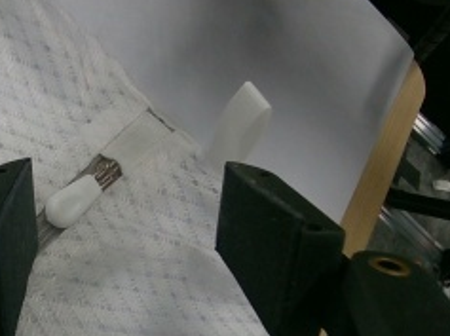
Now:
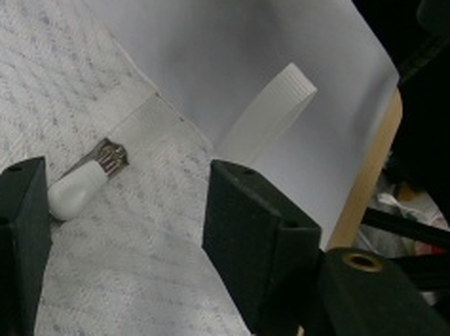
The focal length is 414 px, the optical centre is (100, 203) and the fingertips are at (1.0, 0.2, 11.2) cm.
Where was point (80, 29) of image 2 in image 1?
[77, 53]
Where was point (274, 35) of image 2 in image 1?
[276, 29]
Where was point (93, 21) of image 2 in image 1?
[88, 45]
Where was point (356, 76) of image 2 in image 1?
[367, 58]
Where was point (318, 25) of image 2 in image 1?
[321, 14]
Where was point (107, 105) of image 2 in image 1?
[100, 124]
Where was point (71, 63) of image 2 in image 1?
[70, 86]
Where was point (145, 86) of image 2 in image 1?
[137, 102]
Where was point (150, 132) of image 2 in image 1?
[141, 145]
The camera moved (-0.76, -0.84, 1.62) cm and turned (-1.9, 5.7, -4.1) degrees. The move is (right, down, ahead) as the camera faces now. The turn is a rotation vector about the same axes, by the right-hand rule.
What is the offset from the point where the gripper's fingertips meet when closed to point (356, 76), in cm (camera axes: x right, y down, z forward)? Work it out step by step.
In image 1: (367, 58)
Lens distortion: small
With the camera's turn undone = (367, 58) rotated by (1.9, -5.7, 4.1) degrees = (324, 68)
Parallax in x = 324 - 356 = -32 px
Pixels from centre = 324 - 100 = 224 px
Depth = (focal length * move right - pixels from centre * move ahead) / parallax = (414 * (-0.76) - 224 * 1.62) / (-32) = (-314.64 - 362.88) / (-32) = -677.52 / (-32) = 21.2 cm
Right of the camera = (x - centre x) * depth / focal length = (356 - 100) * 21.2 / 414 = 13.1 cm
Down from the camera = (y - centre y) * depth / focal length = (76 - 203) * 21.2 / 414 = -6.5 cm
From the fingertips = (right, down, depth) - fingertips = (13.1, -6.5, 21.2) - (1.0, 0.2, 11.2) = (12.1, -6.7, 10.0) cm
Between the fingers? no
